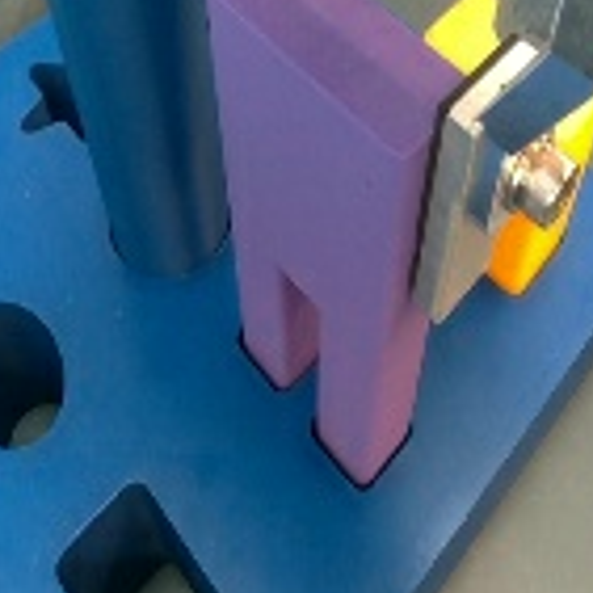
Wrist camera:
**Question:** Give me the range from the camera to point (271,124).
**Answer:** 14.1 cm

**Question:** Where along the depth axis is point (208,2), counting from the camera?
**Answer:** 14.0 cm

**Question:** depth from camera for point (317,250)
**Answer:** 14.9 cm

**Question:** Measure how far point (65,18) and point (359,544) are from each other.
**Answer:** 12.5 cm

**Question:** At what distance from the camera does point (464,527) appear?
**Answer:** 18.3 cm

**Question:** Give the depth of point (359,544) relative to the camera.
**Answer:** 17.5 cm

